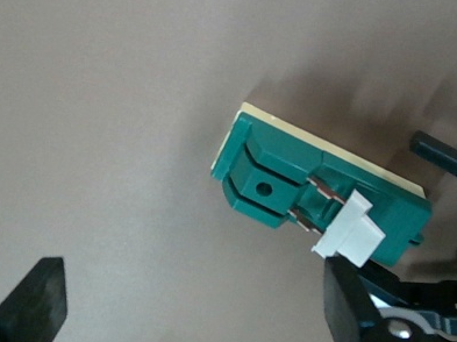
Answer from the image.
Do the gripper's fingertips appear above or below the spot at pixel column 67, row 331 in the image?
above
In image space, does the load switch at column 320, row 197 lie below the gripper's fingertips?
no
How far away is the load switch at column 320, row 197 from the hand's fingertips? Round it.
10 centimetres
